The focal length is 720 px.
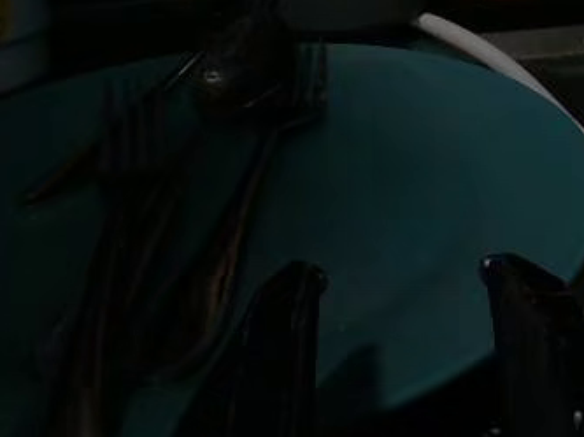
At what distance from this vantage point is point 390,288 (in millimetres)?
169

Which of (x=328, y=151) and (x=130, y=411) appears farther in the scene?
(x=328, y=151)

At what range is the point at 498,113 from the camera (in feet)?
0.701

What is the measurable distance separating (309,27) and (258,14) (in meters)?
0.074

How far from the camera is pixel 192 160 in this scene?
0.235m

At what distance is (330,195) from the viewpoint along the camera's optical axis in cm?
21.8

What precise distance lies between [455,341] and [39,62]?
11.71 inches

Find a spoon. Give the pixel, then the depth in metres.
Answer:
(234, 83), 0.263 metres

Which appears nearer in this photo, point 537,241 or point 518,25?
point 537,241

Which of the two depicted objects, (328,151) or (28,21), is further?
(28,21)

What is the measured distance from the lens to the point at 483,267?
11.4cm

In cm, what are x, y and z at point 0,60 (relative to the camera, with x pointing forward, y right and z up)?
(34.5, -13.6, 7.4)

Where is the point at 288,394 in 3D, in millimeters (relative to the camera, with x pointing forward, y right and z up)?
(78, 0, -19)

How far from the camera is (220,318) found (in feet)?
0.558

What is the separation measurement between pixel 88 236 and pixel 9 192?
0.039 meters

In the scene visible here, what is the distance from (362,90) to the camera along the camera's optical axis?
10.25 inches

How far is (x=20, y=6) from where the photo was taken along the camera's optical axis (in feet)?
1.122
